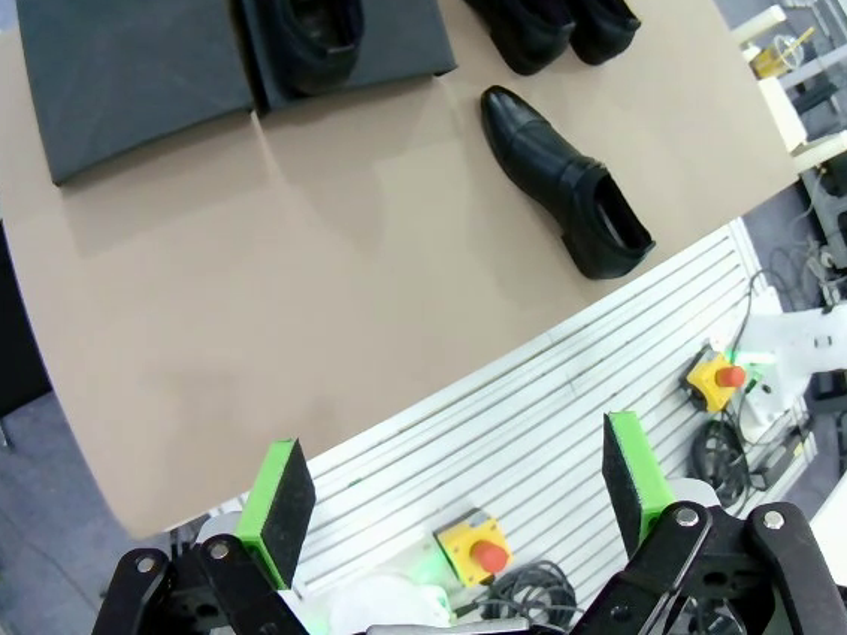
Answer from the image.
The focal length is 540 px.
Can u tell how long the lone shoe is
About 10.6 inches

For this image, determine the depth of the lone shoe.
About 22.8 inches

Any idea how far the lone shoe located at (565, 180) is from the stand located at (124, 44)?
About 18.9 inches

